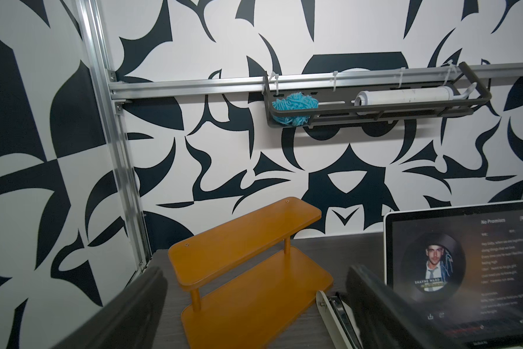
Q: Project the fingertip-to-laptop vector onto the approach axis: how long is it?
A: 140 millimeters
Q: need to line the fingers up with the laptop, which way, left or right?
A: right
